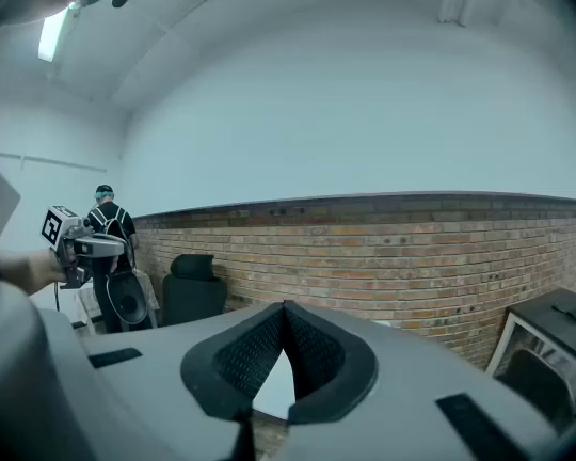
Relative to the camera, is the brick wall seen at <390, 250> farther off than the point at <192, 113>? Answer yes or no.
no

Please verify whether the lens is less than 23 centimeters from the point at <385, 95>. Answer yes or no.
no

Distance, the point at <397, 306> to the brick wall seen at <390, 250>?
Best guess: 32.0 centimeters.

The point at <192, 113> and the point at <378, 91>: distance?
About 130.3 centimeters, straight-line.

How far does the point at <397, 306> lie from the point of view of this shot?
The depth is 74.6 centimeters.

